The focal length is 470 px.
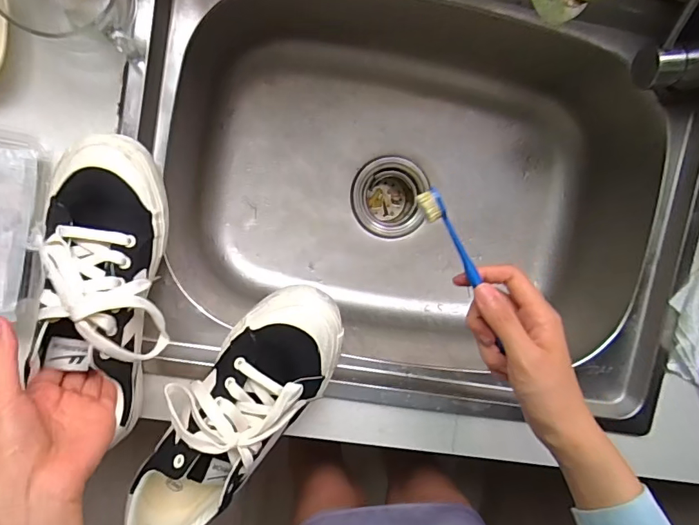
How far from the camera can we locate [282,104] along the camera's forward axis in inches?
24.38

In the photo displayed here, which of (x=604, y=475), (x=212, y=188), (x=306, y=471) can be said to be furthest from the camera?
(x=306, y=471)

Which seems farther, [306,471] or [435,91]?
[306,471]

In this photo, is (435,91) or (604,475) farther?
(435,91)

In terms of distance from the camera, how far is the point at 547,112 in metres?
0.638

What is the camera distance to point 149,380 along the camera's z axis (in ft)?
1.519

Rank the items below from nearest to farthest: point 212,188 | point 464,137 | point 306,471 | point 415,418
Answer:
point 415,418, point 212,188, point 464,137, point 306,471

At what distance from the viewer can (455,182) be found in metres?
0.679

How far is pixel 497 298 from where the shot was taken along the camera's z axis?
1.167ft

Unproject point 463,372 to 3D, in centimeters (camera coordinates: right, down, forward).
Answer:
(12.3, 11.9, 50.4)

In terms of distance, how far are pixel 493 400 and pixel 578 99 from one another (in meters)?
0.401

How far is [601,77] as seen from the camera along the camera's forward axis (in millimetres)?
571

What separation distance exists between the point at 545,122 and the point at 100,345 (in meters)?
0.599

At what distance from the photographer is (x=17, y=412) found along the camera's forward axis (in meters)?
0.321

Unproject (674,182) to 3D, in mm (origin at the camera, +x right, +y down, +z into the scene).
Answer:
(358, -88, 517)

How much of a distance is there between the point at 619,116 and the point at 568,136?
76 mm

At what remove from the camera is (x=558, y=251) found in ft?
2.133

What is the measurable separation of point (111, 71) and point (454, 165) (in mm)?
442

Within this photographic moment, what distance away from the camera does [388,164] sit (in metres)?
0.656

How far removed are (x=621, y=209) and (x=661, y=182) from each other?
0.053 metres

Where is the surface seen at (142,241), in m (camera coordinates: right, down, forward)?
(-0.177, -0.018, 0.400)

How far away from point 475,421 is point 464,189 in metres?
0.332
